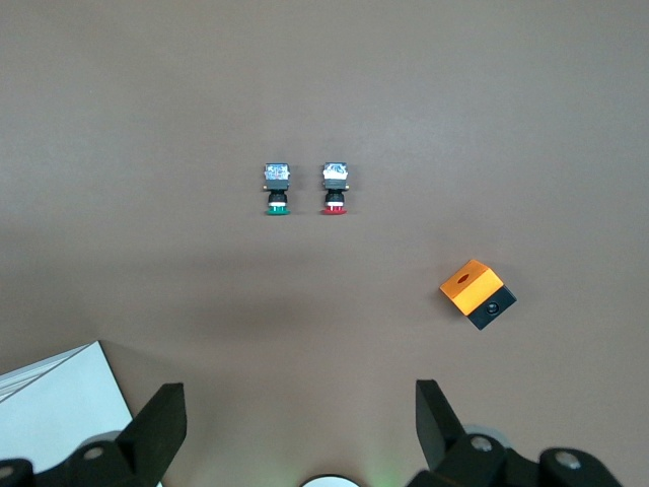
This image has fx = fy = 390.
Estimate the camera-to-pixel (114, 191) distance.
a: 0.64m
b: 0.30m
a
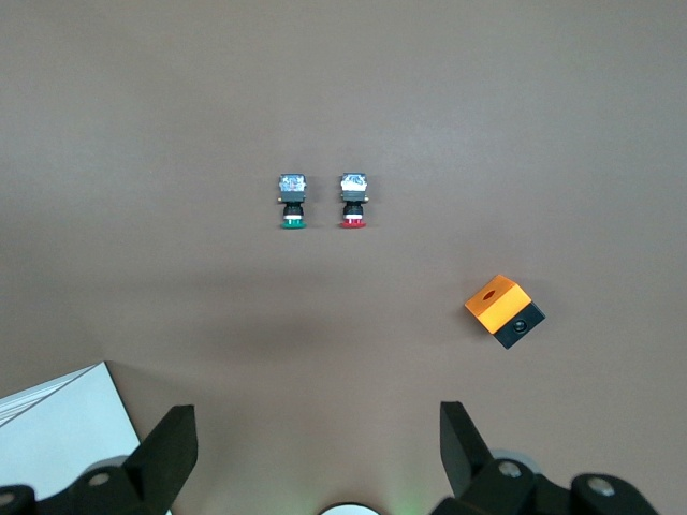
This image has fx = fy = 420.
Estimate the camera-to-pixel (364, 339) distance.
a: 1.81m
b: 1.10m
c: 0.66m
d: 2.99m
c
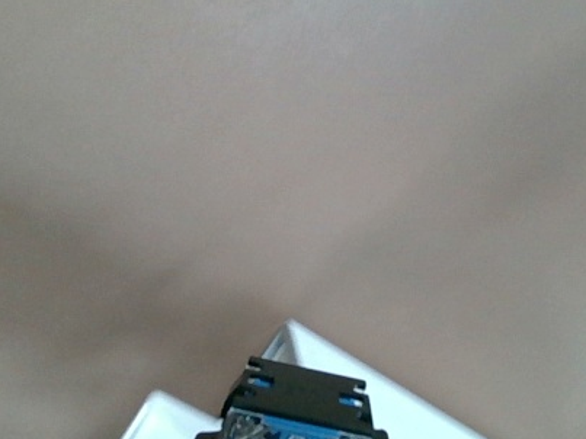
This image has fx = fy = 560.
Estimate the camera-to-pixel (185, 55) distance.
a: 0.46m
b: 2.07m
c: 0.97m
a
